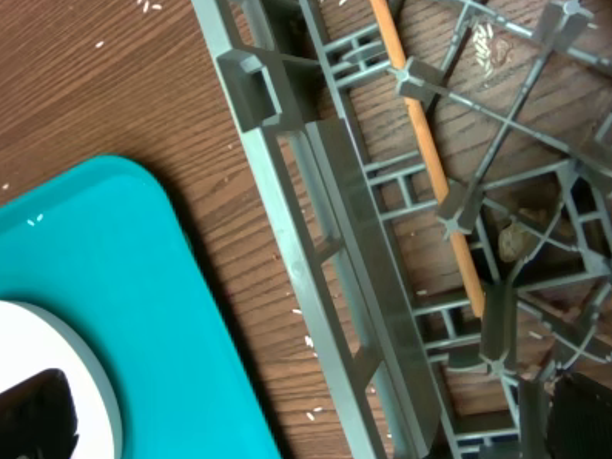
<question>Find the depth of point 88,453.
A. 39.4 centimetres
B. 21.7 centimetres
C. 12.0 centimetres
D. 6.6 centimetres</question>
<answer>A.</answer>
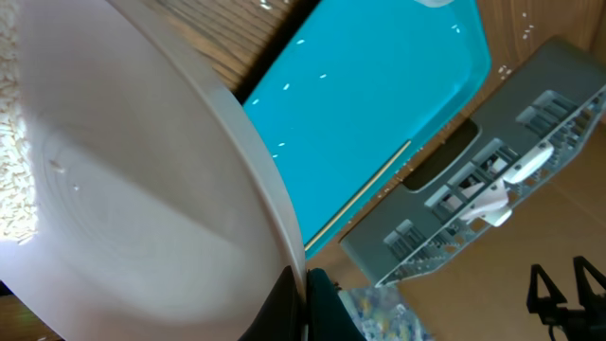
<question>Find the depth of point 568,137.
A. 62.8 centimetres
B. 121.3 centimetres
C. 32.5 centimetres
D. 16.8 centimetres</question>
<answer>A.</answer>
